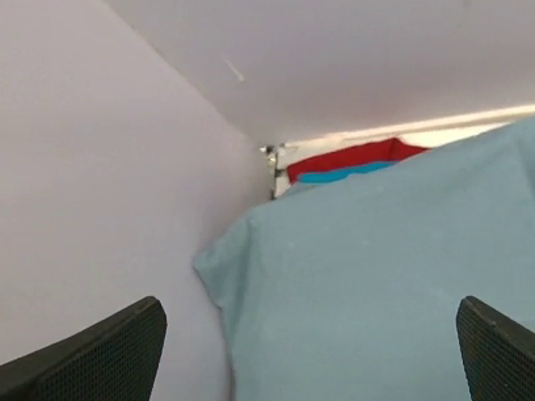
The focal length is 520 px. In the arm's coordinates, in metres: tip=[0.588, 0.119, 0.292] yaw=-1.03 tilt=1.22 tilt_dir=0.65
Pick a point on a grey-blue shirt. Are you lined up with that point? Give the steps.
Grey-blue shirt: at (418, 316)
Spot straight below the gripper: (419, 371)
Gap right in the image ≈ 0.002 m
Gap up in the image ≈ 0.036 m
Image right, in the arm's axes = (cos(yaw), sin(yaw)) = (cos(-1.03), sin(-1.03)) = (0.515, -0.857)
Image up, in the arm's axes = (-sin(yaw), cos(yaw)) = (0.857, 0.515)
Move = gap right · image right + gap up · image up = 0.002 · (0.515, -0.857) + 0.036 · (0.857, 0.515) = (0.032, 0.017) m
Goal = tip + move = (0.588, 0.119) + (0.032, 0.017) = (0.620, 0.136) m
Length of the move = √(0.032² + 0.017²) = 0.036 m
Lined up (within 0.02 m)? 0.036 ≥ 0.02, so no
